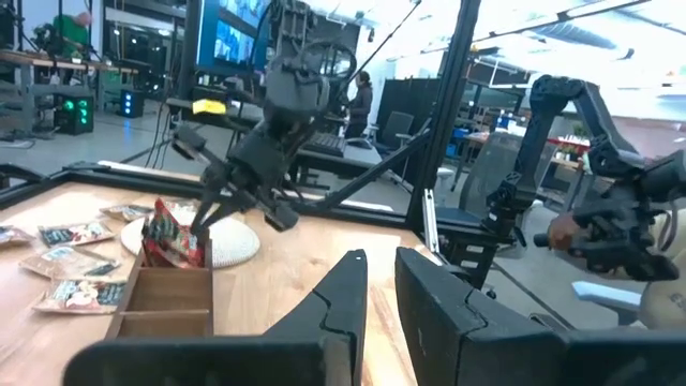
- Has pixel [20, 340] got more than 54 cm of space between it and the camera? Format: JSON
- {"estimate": false}
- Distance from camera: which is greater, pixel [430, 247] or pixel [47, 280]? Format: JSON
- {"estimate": "pixel [430, 247]"}
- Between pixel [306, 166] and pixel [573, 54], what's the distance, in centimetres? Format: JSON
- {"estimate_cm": 477.0}
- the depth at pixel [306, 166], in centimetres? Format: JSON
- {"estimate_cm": 120.9}
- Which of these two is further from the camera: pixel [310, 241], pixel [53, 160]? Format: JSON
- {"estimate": "pixel [53, 160]"}
